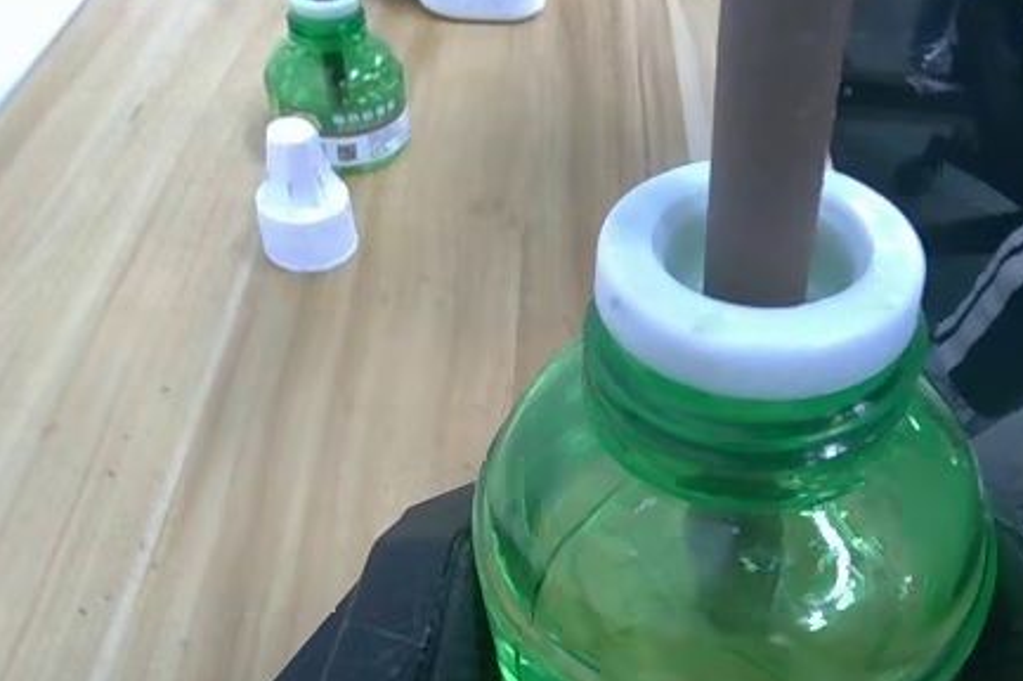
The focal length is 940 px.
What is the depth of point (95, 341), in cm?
22.4
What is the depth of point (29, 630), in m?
0.175
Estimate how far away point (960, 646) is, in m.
0.073
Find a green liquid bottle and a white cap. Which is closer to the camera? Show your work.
Green liquid bottle: pixel (331, 74), depth ≈ 26.9 cm
White cap: pixel (303, 209), depth ≈ 24.3 cm
Compare the depths: 24.3 < 26.9
Closer: white cap
